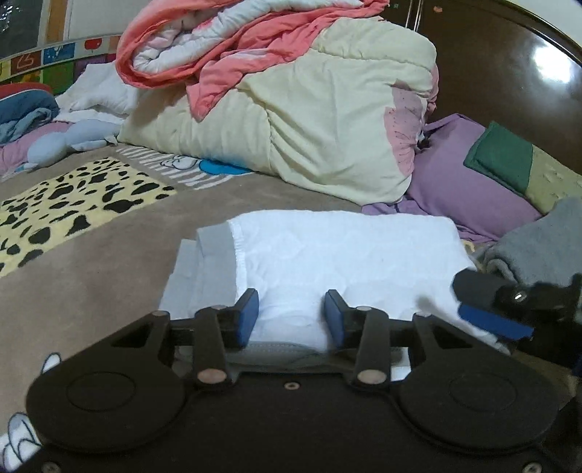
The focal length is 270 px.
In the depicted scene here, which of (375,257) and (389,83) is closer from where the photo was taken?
(375,257)

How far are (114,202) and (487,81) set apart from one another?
0.788m

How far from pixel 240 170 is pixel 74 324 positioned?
1.002 ft

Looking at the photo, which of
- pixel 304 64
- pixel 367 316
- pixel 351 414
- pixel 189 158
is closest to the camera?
pixel 351 414

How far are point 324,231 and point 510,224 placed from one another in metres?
0.288

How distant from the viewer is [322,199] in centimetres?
33.3

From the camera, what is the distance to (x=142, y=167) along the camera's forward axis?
0.393 m

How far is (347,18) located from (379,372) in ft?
1.927

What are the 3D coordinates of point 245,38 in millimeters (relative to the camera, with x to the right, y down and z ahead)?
(-83, -348, 385)

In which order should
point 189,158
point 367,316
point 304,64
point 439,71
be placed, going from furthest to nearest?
point 439,71, point 189,158, point 304,64, point 367,316

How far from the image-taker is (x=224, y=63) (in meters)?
0.379

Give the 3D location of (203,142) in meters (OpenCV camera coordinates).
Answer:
(-0.144, -0.149, 0.409)

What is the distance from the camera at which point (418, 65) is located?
0.386 meters

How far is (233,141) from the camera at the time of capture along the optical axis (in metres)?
0.382

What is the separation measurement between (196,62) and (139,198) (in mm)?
275

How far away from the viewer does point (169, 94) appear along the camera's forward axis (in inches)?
17.41

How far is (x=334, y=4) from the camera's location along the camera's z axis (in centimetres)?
39.8

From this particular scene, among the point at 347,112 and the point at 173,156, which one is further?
the point at 173,156

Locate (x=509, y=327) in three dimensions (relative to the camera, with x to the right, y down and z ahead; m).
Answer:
(0.096, 0.041, 0.085)

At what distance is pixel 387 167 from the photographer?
32.7cm

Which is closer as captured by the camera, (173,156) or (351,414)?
(351,414)

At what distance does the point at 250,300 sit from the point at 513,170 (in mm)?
423

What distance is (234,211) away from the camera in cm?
29.2
